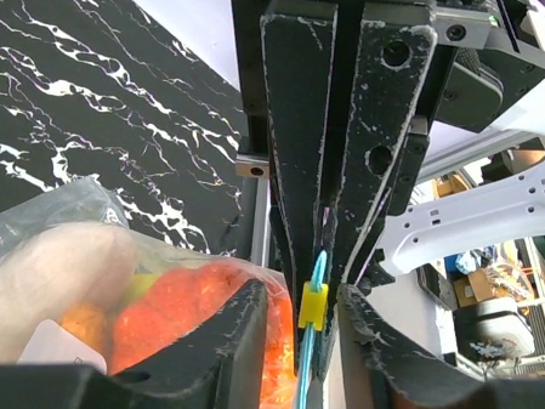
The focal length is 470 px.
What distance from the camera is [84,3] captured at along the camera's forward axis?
0.515 metres

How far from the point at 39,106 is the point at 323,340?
370mm

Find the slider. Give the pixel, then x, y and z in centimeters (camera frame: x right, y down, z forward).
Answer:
(311, 306), at (1.3, 3.4, 15.5)

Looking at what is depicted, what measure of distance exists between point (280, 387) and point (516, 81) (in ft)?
0.653

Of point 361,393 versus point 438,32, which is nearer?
point 361,393

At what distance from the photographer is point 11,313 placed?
0.196m

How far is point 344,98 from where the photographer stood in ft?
0.498

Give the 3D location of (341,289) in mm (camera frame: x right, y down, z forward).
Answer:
(20, 24, 132)

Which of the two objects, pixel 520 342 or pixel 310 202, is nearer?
pixel 310 202

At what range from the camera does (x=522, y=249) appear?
12.019 feet

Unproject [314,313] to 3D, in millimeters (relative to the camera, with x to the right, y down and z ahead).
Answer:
(14, 36, 155)

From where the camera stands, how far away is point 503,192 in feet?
1.409

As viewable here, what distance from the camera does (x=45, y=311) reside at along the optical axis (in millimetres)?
196

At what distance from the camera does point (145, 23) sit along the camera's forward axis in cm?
57.6

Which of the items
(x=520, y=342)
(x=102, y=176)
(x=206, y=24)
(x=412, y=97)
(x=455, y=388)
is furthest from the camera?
(x=520, y=342)

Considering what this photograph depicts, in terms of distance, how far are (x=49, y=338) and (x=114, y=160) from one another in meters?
0.308

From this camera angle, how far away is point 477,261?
134.12 inches

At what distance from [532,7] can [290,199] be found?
21.7cm
